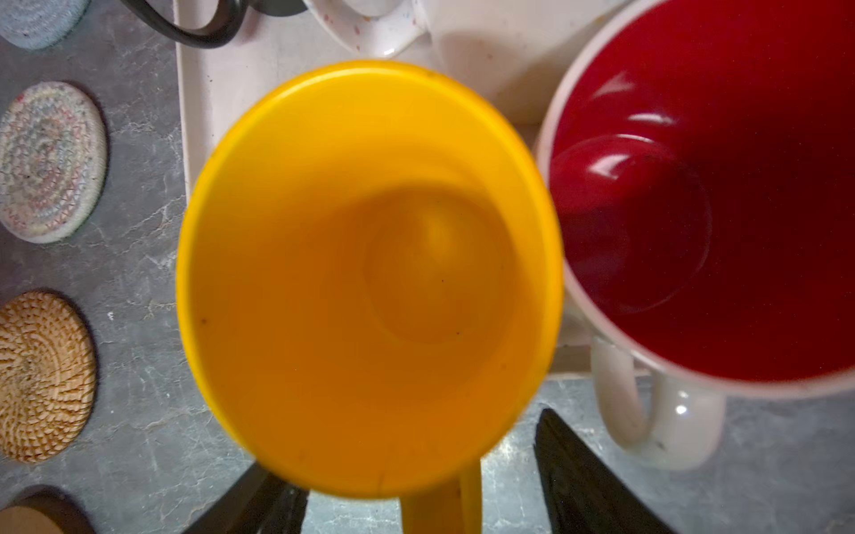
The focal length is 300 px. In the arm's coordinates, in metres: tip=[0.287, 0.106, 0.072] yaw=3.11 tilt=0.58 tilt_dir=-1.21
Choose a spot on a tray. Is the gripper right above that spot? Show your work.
Tray: pixel (297, 50)
Spot straight below the gripper: (448, 371)
Offset right in the picture ≈ -0.086 m
Offset up in the picture ≈ 0.169 m
Picture right, in the arm's axes = (cos(yaw), sin(yaw)) = (cos(3.11), sin(3.11)) = (-1.000, 0.032)
Picture up, in the arm's axes = (-sin(yaw), cos(yaw)) = (-0.032, -1.000)
Move = offset right × picture right + offset up × picture up = -0.086 × (-1.000, 0.032) + 0.169 × (-0.032, -1.000) = (0.081, -0.172) m
New position = tip + move = (0.287, 0.106) + (0.081, -0.172) = (0.368, -0.066) m
Length of the move = √(0.081² + (-0.172)²) = 0.190 m
Lined up (within 0.02 m)? 0.190 ≥ 0.02, so no
